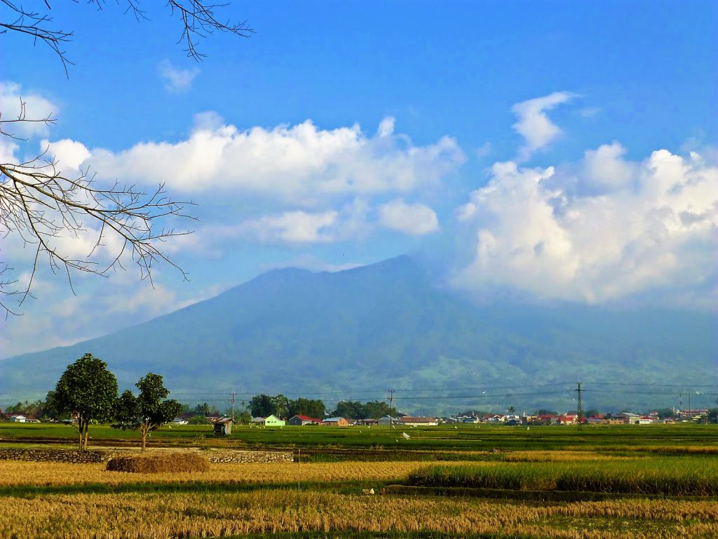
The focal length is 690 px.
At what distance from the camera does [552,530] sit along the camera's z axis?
17828 millimetres

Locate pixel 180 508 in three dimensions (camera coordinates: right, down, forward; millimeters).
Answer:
(-5292, 7080, 20562)

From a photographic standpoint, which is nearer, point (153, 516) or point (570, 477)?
point (153, 516)

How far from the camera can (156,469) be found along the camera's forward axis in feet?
110

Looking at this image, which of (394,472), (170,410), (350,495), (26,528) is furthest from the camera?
(170,410)

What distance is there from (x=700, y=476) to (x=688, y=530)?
12.0m

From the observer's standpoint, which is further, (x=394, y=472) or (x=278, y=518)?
(x=394, y=472)

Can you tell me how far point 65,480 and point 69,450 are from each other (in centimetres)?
1626

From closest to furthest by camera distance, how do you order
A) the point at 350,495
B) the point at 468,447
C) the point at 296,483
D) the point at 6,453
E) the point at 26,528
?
the point at 26,528 → the point at 350,495 → the point at 296,483 → the point at 6,453 → the point at 468,447

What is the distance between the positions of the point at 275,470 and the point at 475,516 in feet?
61.8

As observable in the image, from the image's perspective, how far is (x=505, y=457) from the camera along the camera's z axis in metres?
49.1

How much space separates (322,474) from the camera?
3397 centimetres

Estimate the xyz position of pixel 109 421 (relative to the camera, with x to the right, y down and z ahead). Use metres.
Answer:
(-18.85, 11.48, 52.44)

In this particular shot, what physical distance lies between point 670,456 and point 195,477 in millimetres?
37584

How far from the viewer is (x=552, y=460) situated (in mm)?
44875

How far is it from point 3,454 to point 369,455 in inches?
993

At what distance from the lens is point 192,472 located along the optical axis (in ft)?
112

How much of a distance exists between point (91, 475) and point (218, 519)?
53.6ft

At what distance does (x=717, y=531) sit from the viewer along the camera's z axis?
1756cm

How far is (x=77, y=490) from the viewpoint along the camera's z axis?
88.1 feet

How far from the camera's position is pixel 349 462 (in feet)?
143

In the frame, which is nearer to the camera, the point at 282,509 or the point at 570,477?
the point at 282,509

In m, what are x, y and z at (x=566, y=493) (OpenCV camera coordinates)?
(7.98, 8.63, 26.72)
